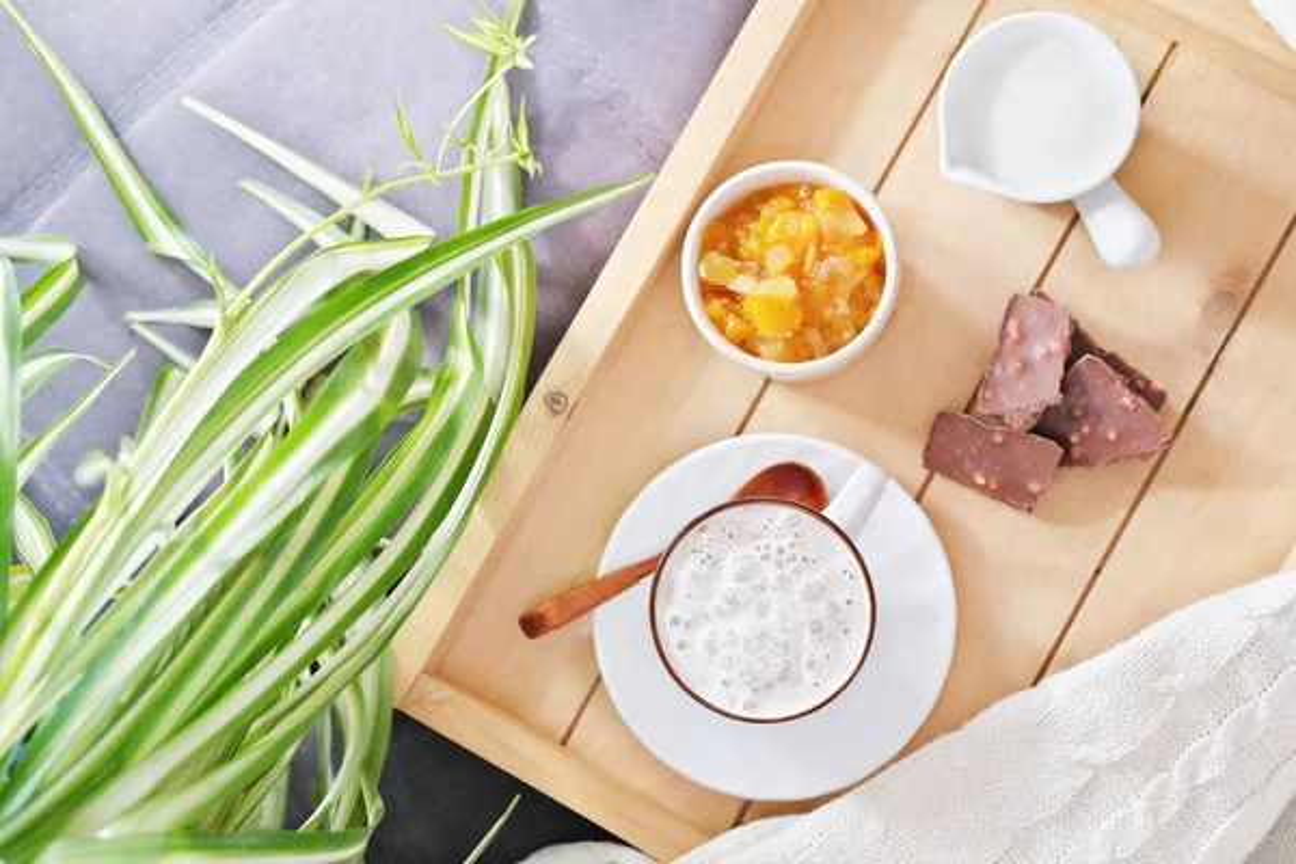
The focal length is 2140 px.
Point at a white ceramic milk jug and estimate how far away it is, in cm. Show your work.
Location: (1048, 124)
Edge pixels: (977, 33), (1152, 258)
Size in the image = √((1152 - 977)² + (258 - 33)²) = 285 px
True size ≈ 11.7 cm
Distance = focal length · true size / size in the image = 2140 · 11.7 / 285 = 87.9 cm
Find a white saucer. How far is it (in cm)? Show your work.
Location: (828, 729)
Edge pixels: (603, 560), (932, 703)
Size in the image = √((932 - 603)² + (703 - 560)²) = 359 px
True size ≈ 14.6 cm
Distance = focal length · true size / size in the image = 2140 · 14.6 / 359 = 87.0 cm
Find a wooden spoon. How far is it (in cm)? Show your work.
Location: (631, 575)
Edge pixels: (523, 631), (813, 471)
Size in the image = √((813 - 523)² + (631 - 471)²) = 331 px
True size ≈ 13.4 cm
Distance = focal length · true size / size in the image = 2140 · 13.4 / 331 = 86.6 cm
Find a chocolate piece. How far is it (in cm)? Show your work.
Location: (992, 459)
Edge pixels: (927, 437), (1050, 478)
Size in the image = √((1050 - 927)² + (478 - 437)²) = 130 px
True size ≈ 5.3 cm
Distance = focal length · true size / size in the image = 2140 · 5.3 / 130 = 87.2 cm
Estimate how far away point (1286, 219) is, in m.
0.87
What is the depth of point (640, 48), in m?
0.99
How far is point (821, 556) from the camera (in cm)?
83.3
